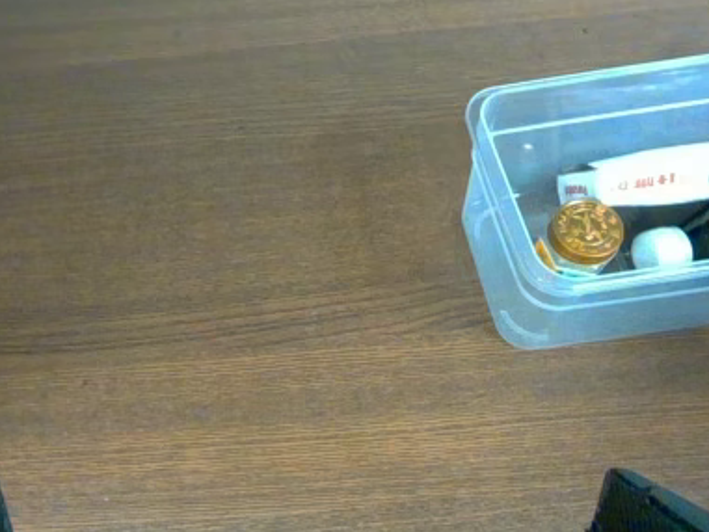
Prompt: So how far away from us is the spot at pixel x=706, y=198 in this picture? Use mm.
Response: 388 millimetres

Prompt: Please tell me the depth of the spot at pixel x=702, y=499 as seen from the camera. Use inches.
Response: 13.1 inches

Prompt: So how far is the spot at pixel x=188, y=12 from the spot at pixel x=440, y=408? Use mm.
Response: 407 millimetres

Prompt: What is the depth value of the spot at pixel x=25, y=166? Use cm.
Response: 44.1 centimetres

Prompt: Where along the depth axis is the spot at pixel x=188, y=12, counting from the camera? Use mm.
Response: 534 millimetres

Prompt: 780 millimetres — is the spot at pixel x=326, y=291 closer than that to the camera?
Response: yes

